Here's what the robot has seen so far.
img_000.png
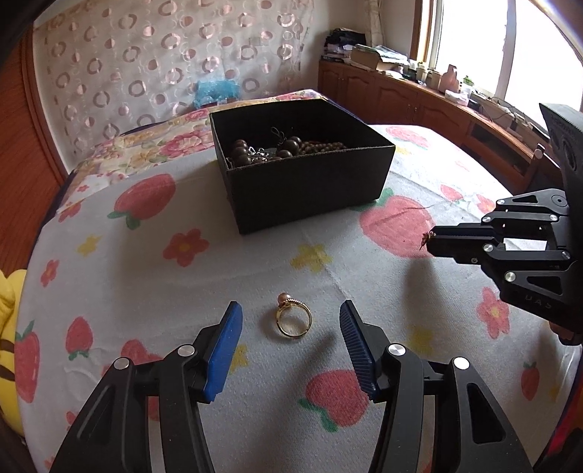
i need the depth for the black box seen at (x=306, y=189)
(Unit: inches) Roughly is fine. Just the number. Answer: 6
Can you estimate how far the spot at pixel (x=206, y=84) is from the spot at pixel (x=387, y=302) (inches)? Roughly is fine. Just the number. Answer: 81
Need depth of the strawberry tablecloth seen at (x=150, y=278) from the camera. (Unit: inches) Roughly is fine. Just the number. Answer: 6
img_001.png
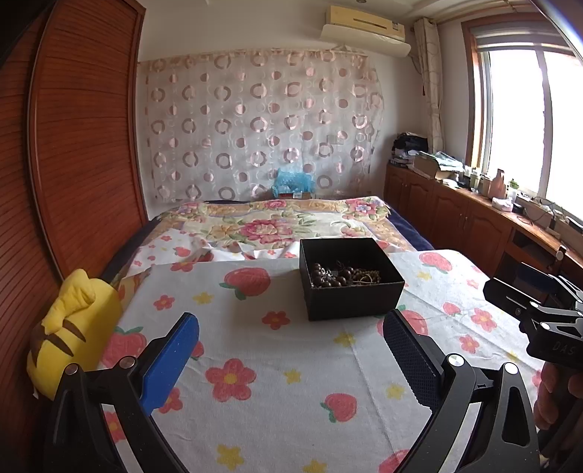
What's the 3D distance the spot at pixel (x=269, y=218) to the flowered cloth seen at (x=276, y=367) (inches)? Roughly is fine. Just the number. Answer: 44
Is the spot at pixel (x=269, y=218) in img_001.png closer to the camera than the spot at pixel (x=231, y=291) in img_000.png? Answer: Nope
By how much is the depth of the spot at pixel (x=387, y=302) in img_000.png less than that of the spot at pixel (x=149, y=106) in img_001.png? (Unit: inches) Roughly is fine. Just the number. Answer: 58
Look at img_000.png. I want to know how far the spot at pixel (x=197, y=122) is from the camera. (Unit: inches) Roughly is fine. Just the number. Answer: 40
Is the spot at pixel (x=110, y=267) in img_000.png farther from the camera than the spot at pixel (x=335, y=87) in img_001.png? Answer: Nope
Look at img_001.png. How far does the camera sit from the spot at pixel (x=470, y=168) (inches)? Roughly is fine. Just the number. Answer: 56
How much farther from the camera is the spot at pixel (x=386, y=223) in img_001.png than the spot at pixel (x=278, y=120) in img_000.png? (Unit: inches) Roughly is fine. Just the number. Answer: 41
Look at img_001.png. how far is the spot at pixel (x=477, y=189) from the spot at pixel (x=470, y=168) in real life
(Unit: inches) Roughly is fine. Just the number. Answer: 8
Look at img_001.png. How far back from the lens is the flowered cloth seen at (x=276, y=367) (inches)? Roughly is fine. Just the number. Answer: 9
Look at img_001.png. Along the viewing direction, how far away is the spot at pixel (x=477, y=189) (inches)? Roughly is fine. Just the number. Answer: 54
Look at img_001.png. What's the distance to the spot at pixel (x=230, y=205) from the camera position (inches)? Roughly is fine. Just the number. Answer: 57
